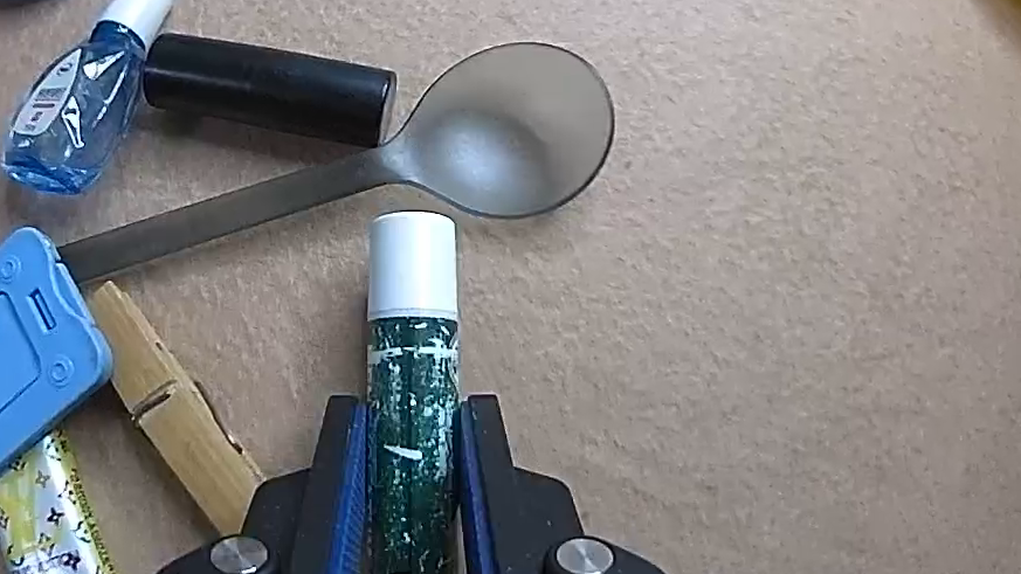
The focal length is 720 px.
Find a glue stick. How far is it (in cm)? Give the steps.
Pixel: (409, 244)
Opposite edges: (368, 418), (454, 418)
Apparent size = 454 - 368 = 86 px
Actual size ≈ 1.4 cm
Distance = focal length * actual size / apparent size = 720 * 1.4 / 86 = 11.7 cm
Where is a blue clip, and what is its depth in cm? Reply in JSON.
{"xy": [7, 355], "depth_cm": 12.1}
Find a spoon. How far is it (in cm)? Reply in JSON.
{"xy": [514, 129], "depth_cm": 14.2}
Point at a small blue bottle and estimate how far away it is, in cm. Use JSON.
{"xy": [78, 108], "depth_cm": 13.2}
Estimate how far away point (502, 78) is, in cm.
14.7
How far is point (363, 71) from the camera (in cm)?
14.0
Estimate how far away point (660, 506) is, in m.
0.129
